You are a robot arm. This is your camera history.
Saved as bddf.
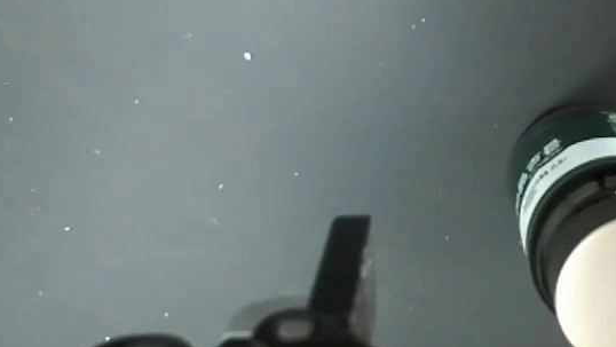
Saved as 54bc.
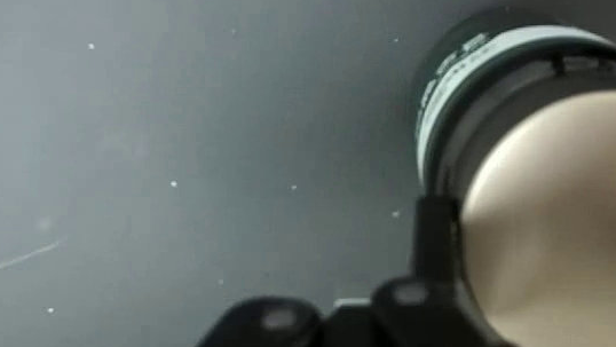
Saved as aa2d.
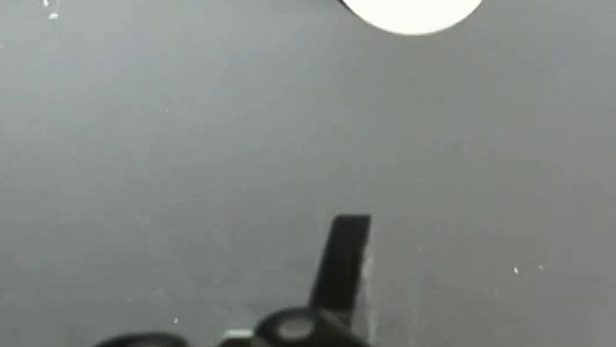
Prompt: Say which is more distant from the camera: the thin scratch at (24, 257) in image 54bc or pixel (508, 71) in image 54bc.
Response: As for the thin scratch at (24, 257) in image 54bc and pixel (508, 71) in image 54bc, the farther away is the thin scratch at (24, 257) in image 54bc.

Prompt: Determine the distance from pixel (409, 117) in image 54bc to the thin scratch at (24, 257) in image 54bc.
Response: The estimated distance from the thin scratch at (24, 257) in image 54bc to pixel (409, 117) in image 54bc is 129 millimetres.

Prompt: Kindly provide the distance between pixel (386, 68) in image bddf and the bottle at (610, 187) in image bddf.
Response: Pixel (386, 68) in image bddf and the bottle at (610, 187) in image bddf sit about 123 millimetres from each other.

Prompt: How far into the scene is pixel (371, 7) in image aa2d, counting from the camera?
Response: By my estimate, pixel (371, 7) in image aa2d is 302 millimetres from the camera.

